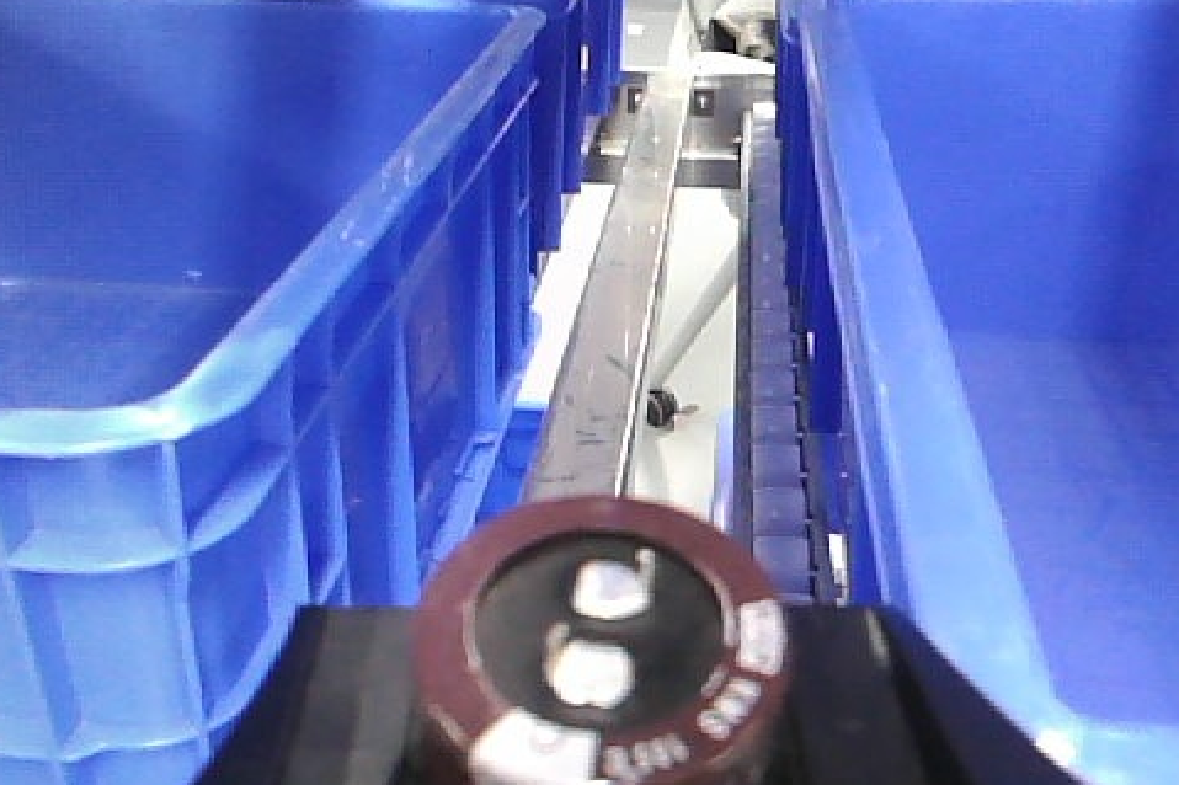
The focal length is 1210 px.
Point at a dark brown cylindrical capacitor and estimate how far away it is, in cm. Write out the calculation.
Pixel: (599, 636)
Endpoints: (419, 745), (769, 745)
Apparent size = 769 - 419 = 350 px
Physical size ≈ 2.5 cm
Depth = focal length · physical size / apparent size = 1210 · 2.5 / 350 = 8.6 cm
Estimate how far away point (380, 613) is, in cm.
10.8
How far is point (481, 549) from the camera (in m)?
0.099
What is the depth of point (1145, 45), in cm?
52.9
